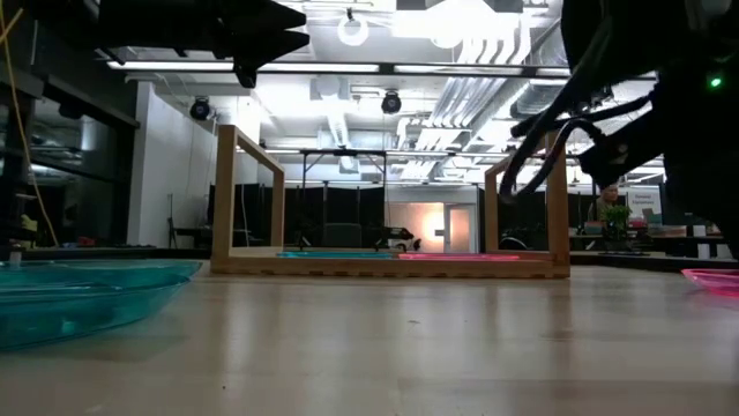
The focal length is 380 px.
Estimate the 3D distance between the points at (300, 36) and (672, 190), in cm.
38.1
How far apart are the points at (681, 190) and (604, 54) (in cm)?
8.0
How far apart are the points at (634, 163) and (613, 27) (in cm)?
11.0
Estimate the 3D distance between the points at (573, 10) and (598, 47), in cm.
2.6
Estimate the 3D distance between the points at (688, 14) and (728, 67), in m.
0.071
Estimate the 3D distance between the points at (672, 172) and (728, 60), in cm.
8.3
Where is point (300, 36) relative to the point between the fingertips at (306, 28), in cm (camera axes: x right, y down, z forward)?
-0.9, 0.3, 1.4
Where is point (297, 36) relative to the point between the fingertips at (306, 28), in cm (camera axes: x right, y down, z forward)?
-1.3, 0.3, 1.4
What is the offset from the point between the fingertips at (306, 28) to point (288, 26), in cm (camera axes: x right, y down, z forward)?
-1.6, 0.7, -2.0
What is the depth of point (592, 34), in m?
0.200
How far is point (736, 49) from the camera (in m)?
0.213
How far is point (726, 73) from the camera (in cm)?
21.7
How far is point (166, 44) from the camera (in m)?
0.408
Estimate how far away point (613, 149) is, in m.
0.251
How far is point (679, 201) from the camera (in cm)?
19.4
